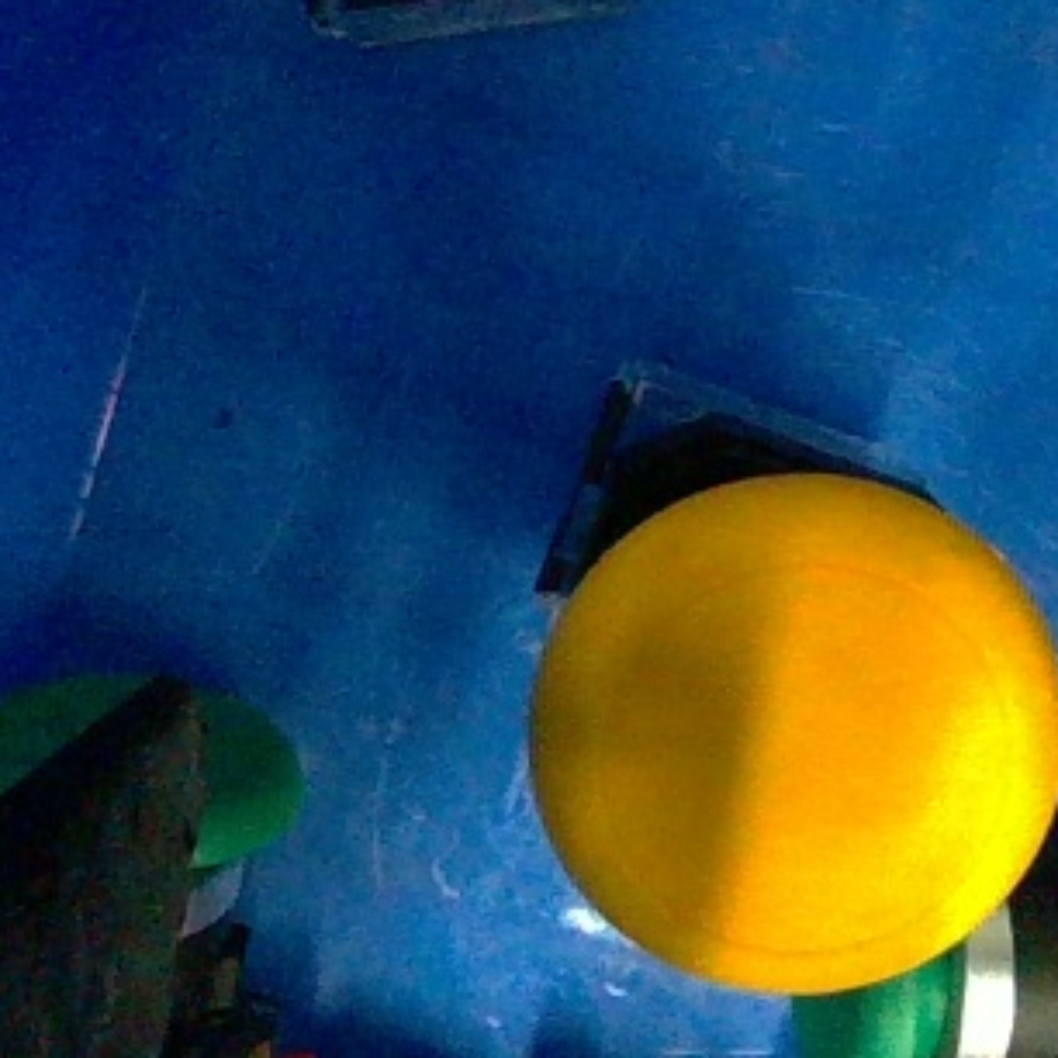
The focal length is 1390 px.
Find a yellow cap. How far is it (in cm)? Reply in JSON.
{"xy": [807, 720], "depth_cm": 9.4}
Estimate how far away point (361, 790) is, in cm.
17.1
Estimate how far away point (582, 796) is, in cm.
9.7
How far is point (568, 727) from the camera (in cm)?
9.7
